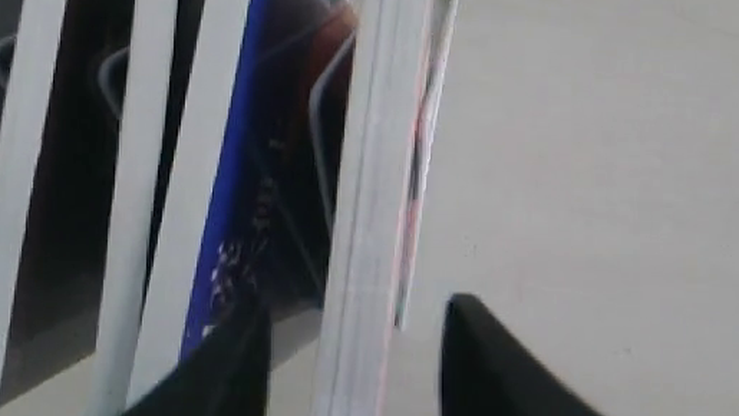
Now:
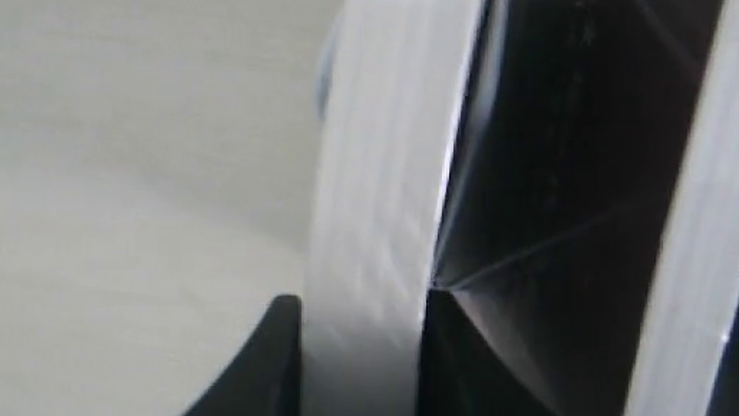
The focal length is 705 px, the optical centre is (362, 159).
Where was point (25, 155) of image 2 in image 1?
out of view
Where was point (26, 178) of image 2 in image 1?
out of view
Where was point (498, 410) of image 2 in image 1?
on the gripper
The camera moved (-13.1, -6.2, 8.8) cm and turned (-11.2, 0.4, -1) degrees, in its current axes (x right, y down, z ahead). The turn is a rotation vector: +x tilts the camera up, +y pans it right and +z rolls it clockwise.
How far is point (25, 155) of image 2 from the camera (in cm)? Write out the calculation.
Match in image 1: out of view, so can't triangulate
Depth: about 32.8 cm
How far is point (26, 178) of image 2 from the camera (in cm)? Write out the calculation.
Match in image 1: out of view, so can't triangulate
Depth: about 33.0 cm
